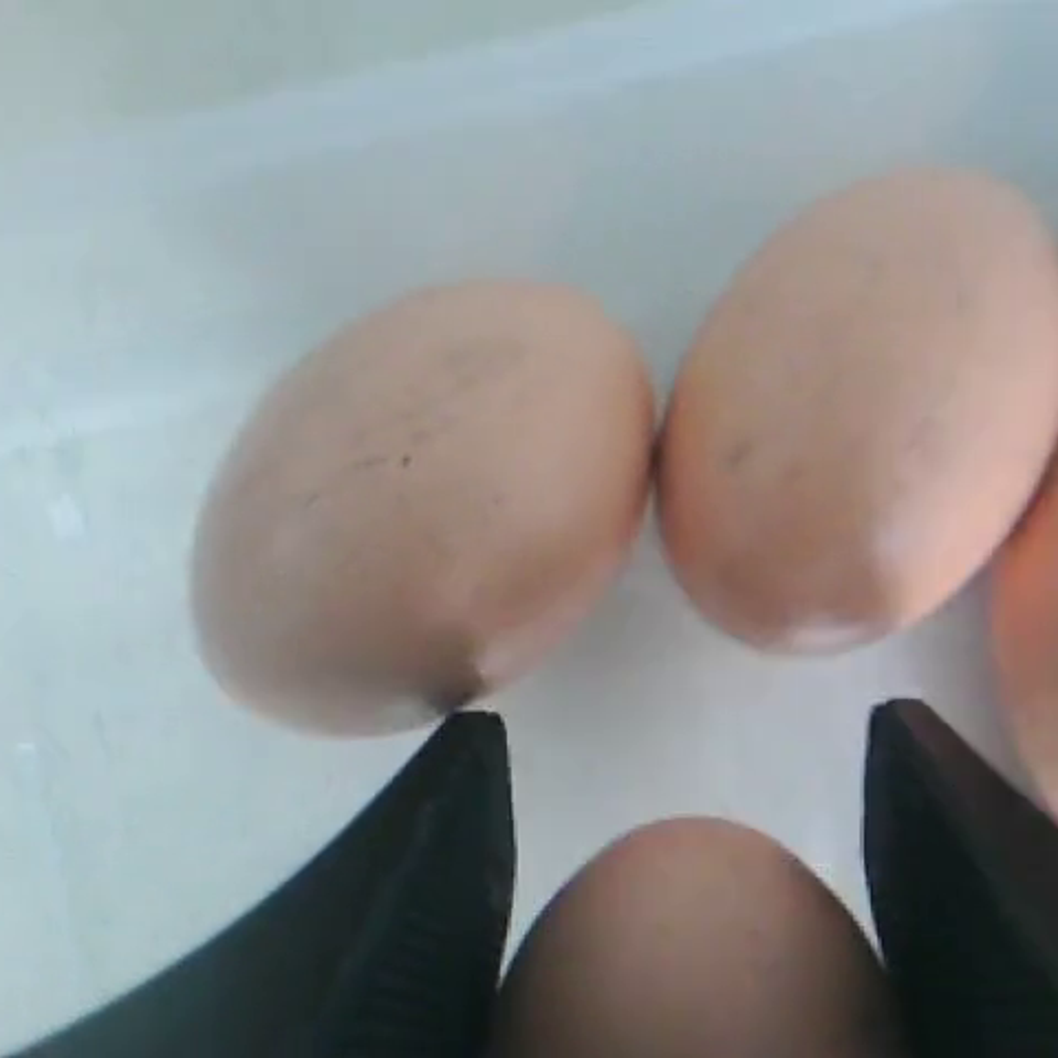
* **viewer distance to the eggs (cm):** 11.4
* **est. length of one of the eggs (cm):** 6.0
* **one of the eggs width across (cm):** 4.1
